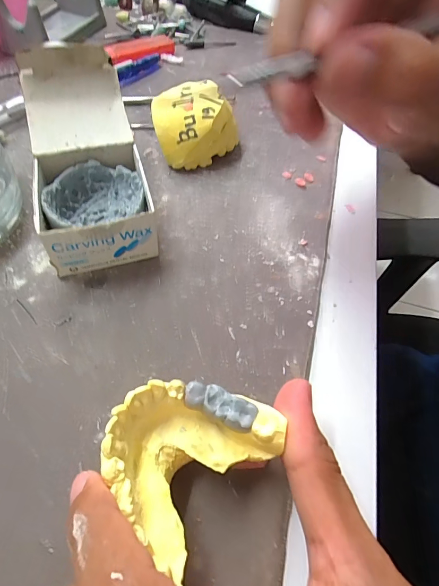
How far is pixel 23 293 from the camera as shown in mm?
165

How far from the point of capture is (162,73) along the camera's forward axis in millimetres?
284

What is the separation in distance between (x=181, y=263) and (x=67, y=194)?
73mm

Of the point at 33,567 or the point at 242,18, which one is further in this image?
the point at 242,18

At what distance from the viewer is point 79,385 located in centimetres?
14.8

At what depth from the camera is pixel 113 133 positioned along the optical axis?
17.8 centimetres

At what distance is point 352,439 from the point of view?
0.156 meters

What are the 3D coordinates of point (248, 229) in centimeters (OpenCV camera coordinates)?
(1.5, -3.9, 20.4)

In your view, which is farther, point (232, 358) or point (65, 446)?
point (232, 358)

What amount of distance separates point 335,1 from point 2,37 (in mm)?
311

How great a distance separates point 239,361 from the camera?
16.3cm

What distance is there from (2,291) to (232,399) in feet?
0.413

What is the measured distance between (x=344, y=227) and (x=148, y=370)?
147 mm

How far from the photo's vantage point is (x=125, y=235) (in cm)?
16.1

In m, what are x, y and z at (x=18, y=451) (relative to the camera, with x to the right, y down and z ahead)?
(-0.079, 0.061, 0.131)

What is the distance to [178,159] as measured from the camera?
212mm

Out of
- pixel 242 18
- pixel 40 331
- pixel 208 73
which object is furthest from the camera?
pixel 242 18

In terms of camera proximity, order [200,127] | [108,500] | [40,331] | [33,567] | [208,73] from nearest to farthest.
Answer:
[108,500] < [33,567] < [40,331] < [200,127] < [208,73]

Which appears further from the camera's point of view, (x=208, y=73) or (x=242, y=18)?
(x=242, y=18)

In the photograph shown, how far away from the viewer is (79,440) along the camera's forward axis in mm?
138

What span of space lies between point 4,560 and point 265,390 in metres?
0.112

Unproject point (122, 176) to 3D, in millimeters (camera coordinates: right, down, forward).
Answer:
(-54, -64, 180)

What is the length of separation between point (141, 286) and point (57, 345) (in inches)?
1.95
